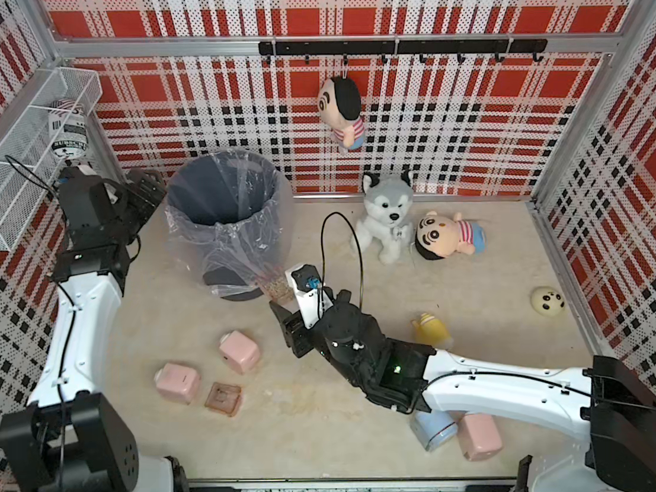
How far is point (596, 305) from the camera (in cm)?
103.6
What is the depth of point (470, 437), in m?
0.77
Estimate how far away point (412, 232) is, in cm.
110.2
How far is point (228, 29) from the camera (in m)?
0.91
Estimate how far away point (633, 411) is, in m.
0.47
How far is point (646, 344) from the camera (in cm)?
89.1
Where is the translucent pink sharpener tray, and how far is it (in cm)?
(223, 398), 88.3 cm
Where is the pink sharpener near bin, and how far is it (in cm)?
(238, 351), 87.3 cm
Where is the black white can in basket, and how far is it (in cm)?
(67, 125), 79.6 cm
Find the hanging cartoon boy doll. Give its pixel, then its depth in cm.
(340, 101), 92.6 cm
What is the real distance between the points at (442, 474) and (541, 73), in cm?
87.8
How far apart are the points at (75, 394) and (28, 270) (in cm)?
55.2
